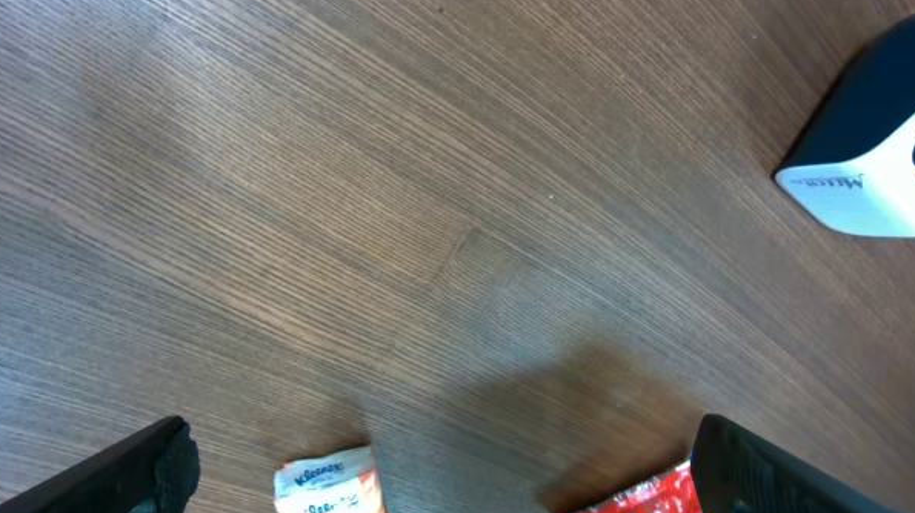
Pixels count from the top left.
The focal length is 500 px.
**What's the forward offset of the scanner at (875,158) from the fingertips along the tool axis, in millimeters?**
The scanner at (875,158): 188 mm.

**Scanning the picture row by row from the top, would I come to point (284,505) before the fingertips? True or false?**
False.

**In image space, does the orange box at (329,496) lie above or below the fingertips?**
In the 2D image, the orange box at (329,496) is below the fingertips.

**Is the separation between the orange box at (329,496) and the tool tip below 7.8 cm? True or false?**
False

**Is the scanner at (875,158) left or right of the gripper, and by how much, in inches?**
Should be 8.9 in right.

